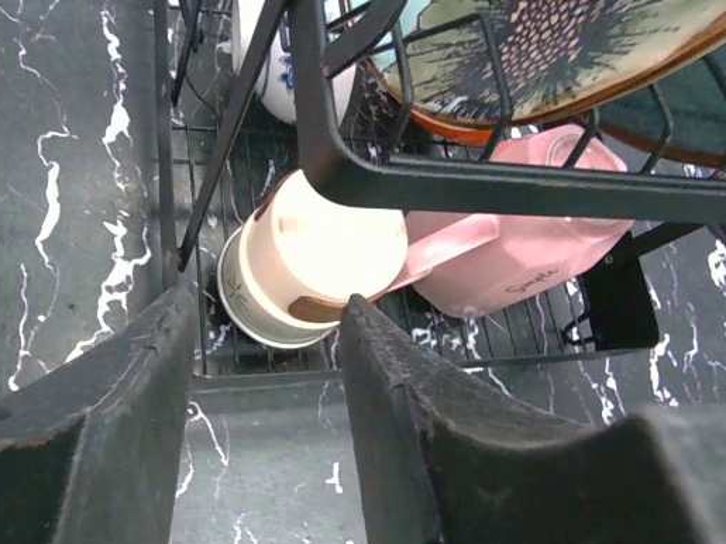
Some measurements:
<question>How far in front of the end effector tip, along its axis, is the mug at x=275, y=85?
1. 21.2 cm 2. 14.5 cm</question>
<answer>1</answer>
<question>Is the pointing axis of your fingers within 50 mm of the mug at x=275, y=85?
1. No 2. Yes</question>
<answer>1</answer>
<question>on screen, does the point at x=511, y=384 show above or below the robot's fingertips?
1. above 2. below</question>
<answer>2</answer>
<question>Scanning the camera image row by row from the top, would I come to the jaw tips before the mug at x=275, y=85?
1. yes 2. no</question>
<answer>2</answer>
